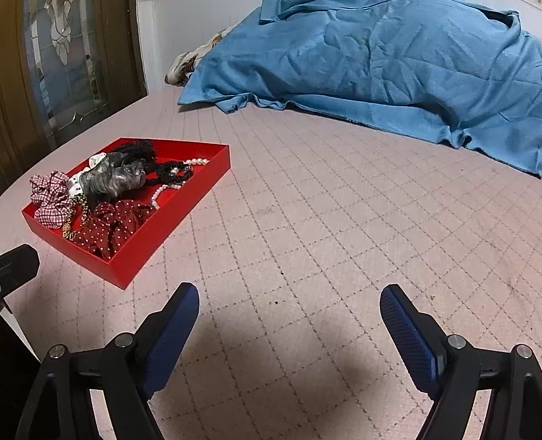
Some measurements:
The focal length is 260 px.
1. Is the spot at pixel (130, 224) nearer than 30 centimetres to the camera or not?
Yes
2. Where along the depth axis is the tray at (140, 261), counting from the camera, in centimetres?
22.6 centimetres
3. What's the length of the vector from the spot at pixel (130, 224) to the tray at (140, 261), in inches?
1.5 inches
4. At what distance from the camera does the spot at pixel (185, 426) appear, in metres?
0.125 metres
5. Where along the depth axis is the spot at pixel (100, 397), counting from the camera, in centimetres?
13.4 centimetres
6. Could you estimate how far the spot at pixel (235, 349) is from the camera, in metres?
0.171 metres
